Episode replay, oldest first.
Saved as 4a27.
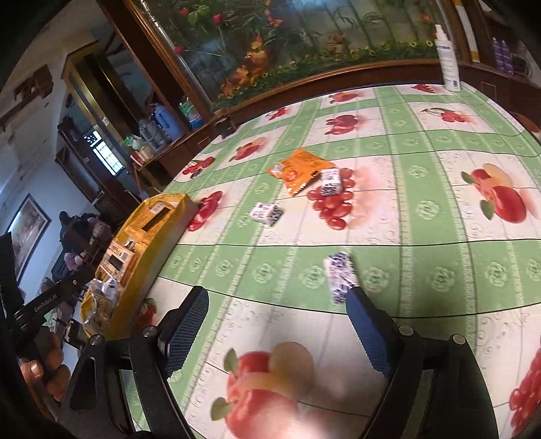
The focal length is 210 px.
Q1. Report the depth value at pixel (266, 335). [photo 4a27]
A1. 14.6 centimetres

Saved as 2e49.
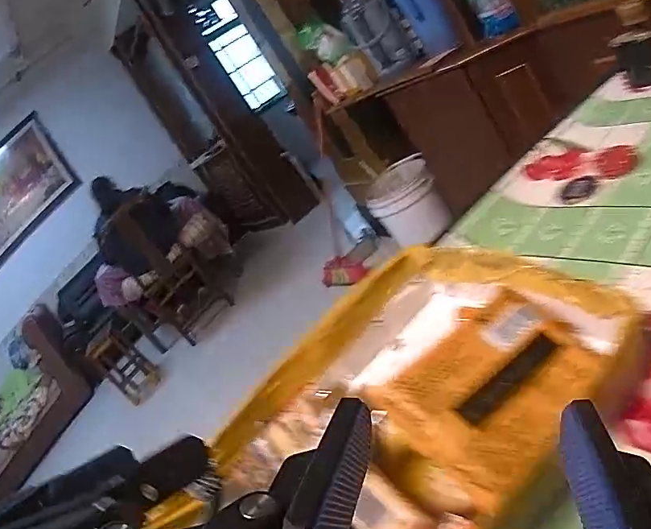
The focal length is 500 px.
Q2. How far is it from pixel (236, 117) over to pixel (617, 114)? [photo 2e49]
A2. 362.0 centimetres

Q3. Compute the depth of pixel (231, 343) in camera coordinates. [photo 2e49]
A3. 279.9 centimetres

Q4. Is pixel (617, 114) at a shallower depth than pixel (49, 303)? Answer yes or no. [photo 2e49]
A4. yes

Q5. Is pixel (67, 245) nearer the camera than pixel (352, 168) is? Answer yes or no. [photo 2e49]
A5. no

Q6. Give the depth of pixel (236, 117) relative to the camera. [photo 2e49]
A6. 374.6 centimetres

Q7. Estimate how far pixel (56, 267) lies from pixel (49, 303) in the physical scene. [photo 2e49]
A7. 35.2 centimetres

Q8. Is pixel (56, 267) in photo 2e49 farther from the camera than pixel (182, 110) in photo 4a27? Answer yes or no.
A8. yes

